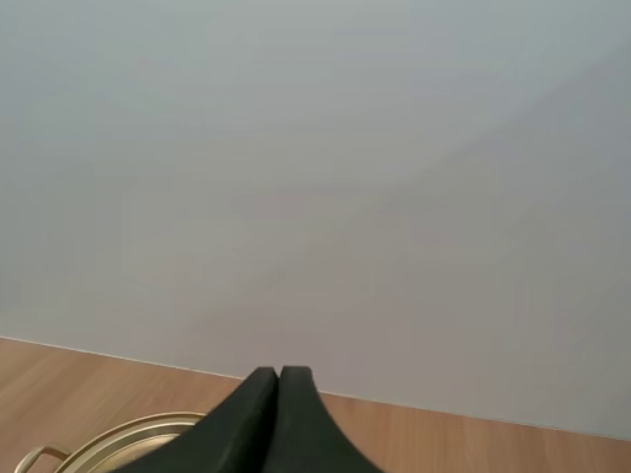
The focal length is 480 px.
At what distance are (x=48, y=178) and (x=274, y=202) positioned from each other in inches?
10.50

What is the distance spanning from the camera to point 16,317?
2.145 feet

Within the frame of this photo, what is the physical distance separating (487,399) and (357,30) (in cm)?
40.0

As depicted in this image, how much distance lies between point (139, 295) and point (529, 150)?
0.460m

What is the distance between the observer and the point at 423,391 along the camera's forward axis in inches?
20.74

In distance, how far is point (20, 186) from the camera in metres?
0.562

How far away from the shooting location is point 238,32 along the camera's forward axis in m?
0.433

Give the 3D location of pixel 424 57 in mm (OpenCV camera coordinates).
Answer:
(92, -151, 403)

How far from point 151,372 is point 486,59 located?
0.514 m

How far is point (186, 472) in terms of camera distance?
0.206 feet

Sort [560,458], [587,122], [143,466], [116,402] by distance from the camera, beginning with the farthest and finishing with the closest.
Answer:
1. [116,402]
2. [560,458]
3. [587,122]
4. [143,466]

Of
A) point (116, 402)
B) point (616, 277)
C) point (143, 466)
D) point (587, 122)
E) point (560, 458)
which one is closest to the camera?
point (143, 466)

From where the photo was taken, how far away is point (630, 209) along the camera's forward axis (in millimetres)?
404

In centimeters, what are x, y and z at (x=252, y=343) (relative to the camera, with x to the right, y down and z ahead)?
(-7.4, 12.8, 56.7)

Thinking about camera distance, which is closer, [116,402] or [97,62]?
[97,62]

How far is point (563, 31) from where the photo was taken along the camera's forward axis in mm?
370

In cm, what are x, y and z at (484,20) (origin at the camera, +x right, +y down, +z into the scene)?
(13.5, -17.3, 38.1)

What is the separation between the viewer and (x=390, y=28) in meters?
0.401

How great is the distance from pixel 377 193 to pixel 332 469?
1.327ft

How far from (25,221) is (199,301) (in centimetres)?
23.2

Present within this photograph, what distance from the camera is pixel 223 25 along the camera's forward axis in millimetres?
434

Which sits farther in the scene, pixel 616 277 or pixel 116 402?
pixel 116 402

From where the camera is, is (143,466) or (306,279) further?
(306,279)
